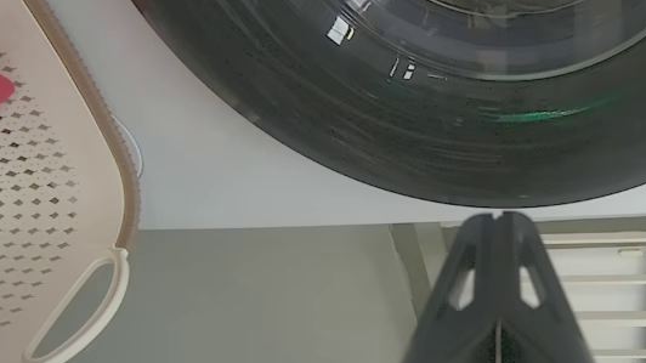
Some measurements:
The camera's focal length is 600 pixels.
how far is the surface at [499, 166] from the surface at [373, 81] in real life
Looks like 10.8 cm.
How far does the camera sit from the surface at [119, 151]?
It's 51.7 cm away.
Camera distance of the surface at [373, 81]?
Depth: 41.3 cm.
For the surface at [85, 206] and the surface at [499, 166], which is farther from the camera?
The surface at [85, 206] sits farther back.
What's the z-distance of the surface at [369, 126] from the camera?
42.3 cm or so.
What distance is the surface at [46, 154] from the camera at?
Roughly 52.2 cm from the viewpoint.
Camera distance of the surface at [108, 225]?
Maybe 51.7 cm.
